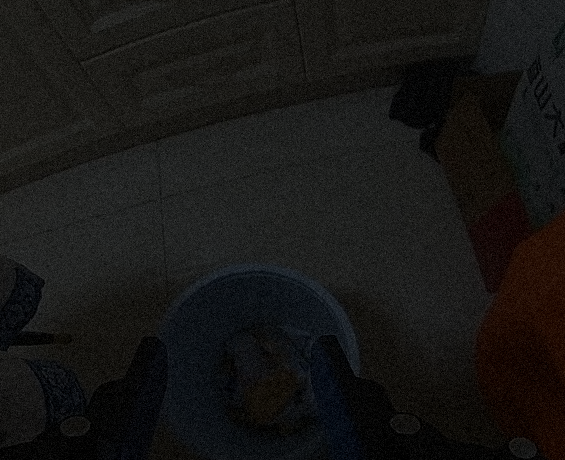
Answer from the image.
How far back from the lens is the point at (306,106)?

0.915 m

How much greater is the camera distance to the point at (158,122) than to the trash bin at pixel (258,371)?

0.222 m

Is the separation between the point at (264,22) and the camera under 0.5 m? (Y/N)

N

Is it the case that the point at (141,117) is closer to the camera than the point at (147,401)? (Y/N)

N

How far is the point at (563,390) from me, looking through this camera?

0.322 m

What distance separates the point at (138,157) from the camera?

0.914 m

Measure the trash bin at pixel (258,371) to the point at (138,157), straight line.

0.569 m

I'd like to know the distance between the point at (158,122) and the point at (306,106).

0.337 m

